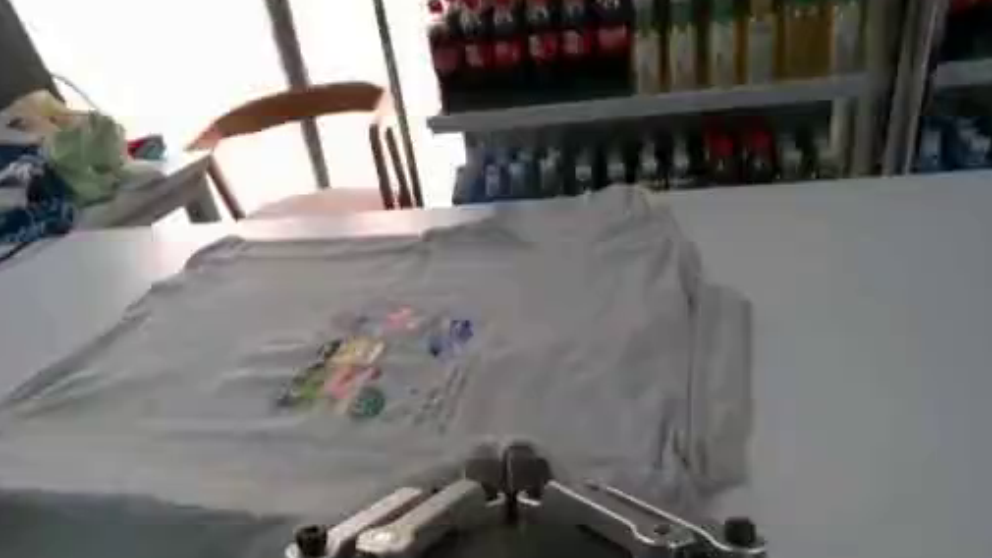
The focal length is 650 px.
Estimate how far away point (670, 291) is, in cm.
52.7
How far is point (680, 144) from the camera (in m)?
1.466
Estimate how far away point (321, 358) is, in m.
0.523
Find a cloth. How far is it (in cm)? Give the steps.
Pixel: (309, 372)
Edges: (21, 387), (746, 341)
Span in pixels = sqrt((746 - 21)^2 + (387 - 341)^2) = 726 px
Actual span: about 59.4 cm
Depth = focal length * actual span / span in pixels = 650 * 59.4 / 726 = 53.2 cm
